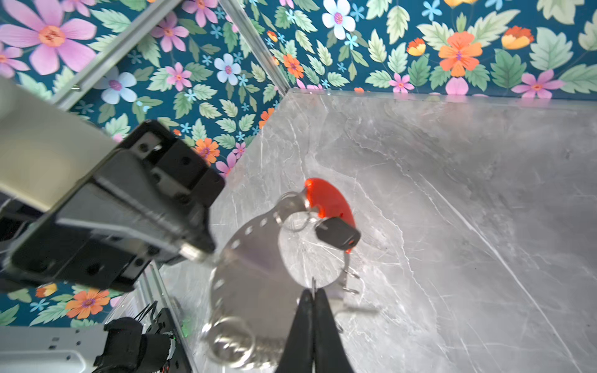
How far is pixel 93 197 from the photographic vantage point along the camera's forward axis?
10.9 cm

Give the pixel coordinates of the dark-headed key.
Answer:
[337,233]

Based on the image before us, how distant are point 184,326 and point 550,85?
0.856 metres

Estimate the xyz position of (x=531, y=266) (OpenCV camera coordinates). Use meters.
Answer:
(0.281, 0.105, 0.269)

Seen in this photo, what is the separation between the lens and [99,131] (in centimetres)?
13.1

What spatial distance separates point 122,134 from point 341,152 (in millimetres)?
587

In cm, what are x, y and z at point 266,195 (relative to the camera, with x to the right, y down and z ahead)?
(-12.7, 4.1, 57.4)

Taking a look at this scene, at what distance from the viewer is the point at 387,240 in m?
0.368

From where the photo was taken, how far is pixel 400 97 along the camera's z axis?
523 mm

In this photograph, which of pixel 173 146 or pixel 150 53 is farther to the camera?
pixel 150 53

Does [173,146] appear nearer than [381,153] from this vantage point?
Yes

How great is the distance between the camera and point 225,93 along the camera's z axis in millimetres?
717

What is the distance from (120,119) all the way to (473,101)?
2.763 ft

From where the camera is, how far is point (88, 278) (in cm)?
12.4

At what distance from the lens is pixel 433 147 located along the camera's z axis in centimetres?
41.3

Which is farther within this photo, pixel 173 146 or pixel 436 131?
pixel 436 131

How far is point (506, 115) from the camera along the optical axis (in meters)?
0.376

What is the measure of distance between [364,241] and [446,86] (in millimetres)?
369
